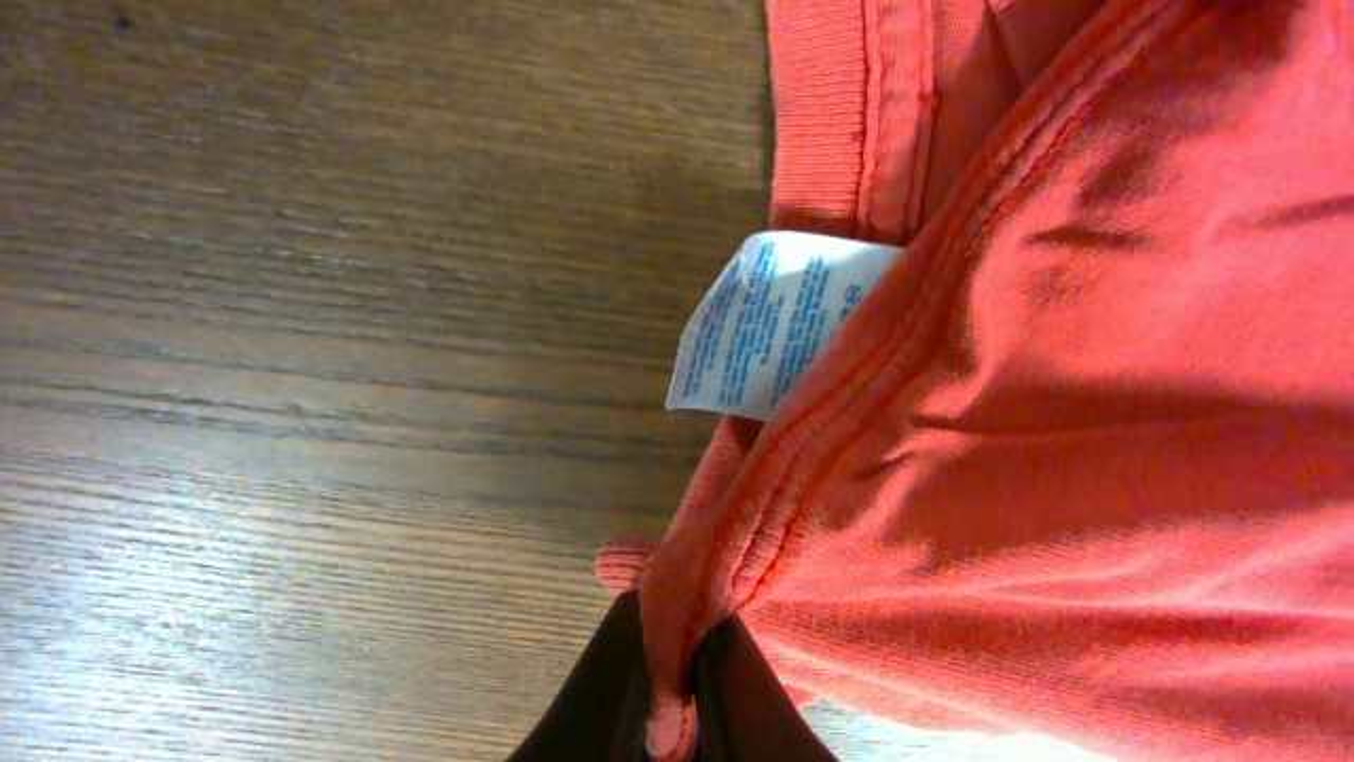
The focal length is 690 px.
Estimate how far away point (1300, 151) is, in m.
0.113
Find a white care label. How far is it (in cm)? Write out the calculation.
Pixel: (796, 278)
Edges: (695, 408), (831, 237)
Apparent size = √((831 - 695)² + (408 - 237)²) = 218 px
Real size ≈ 3.7 cm
Distance = focal length × real size / apparent size = 690 × 3.7 / 218 = 11.7 cm
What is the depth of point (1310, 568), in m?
0.129
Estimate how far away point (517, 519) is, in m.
0.131
